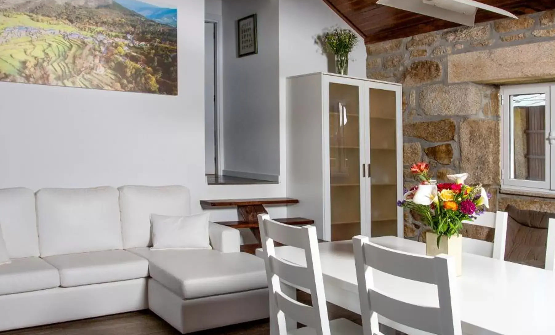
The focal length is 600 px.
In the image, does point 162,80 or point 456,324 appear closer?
point 456,324

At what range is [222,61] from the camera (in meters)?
6.18

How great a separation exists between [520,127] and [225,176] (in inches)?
115

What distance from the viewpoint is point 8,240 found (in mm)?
4053

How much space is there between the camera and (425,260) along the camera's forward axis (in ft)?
5.06

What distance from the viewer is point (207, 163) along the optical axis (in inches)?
247

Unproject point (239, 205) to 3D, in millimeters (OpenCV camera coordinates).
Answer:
(-313, 322, 5022)

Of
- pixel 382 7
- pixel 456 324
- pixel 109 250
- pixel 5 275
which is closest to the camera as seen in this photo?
pixel 456 324

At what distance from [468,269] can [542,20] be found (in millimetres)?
2695

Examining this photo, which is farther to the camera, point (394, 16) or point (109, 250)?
point (394, 16)

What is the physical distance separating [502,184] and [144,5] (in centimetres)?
322

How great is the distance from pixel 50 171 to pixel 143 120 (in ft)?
2.62

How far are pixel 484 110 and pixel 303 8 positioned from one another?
189 centimetres

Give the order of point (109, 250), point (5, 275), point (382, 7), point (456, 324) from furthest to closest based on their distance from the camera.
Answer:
point (382, 7) > point (109, 250) > point (5, 275) > point (456, 324)

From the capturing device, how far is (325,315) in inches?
78.8

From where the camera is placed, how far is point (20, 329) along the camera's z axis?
3.70 m

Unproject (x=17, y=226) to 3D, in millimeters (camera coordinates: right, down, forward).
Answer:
(-1719, 396, 4095)

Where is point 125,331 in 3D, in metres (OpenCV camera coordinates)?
(-0.92, 0.99, 3.65)

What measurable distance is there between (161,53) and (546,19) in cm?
292

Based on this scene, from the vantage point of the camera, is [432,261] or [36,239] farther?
[36,239]

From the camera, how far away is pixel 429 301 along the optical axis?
1.80m

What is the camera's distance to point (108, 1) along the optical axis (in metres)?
4.73

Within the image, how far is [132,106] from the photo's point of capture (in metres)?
4.81
